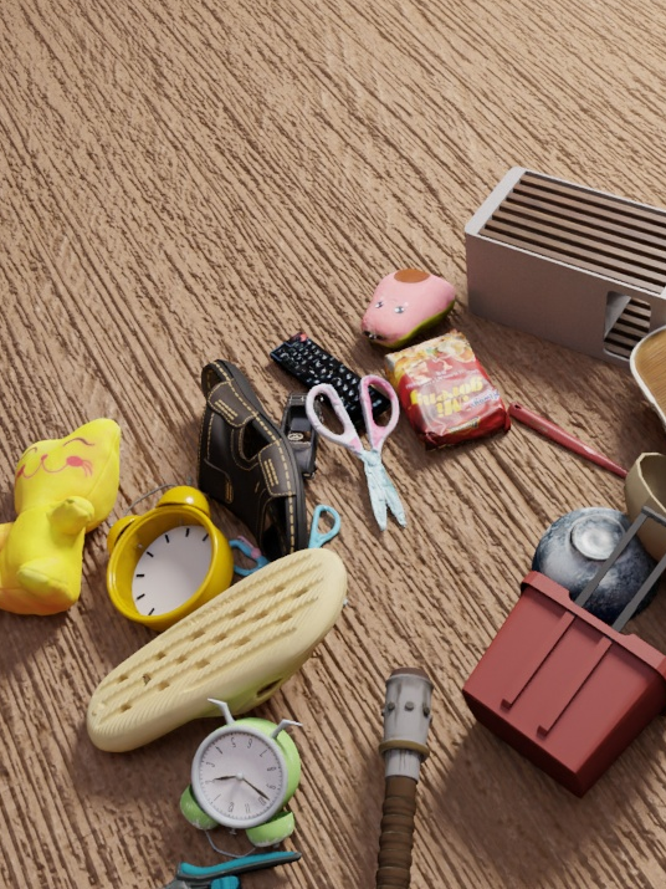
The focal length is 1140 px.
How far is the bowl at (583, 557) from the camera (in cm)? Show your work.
Edges: (549, 525), (636, 592)
Actual size across the view: about 9.7 cm
Size in pixels = sqrt((636 - 549)^2 + (592 - 525)^2) = 110 px
Depth = focal length * actual size / size in pixels = 1140 * 9.7 / 110 = 100.5 cm
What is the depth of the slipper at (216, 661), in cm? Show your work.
Edges: (92, 743), (347, 576)
Actual size across the view: about 25.8 cm
Size in pixels = sqrt((347 - 92)^2 + (743 - 576)^2) = 305 px
Depth = focal length * actual size / size in pixels = 1140 * 25.8 / 305 = 96.4 cm
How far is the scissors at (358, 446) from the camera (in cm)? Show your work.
Edges: (360, 382), (387, 528)
Actual size across the view: about 14.4 cm
Size in pixels = sqrt((387 - 360)^2 + (528 - 382)^2) = 148 px
Depth = focal length * actual size / size in pixels = 1140 * 14.4 / 148 = 110.9 cm
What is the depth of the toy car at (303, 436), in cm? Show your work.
Edges: (288, 395), (314, 474)
Actual size across the view: about 8.2 cm
Size in pixels = sqrt((314 - 288)^2 + (474 - 395)^2) = 83 px
Depth = focal length * actual size / size in pixels = 1140 * 8.2 / 83 = 112.6 cm
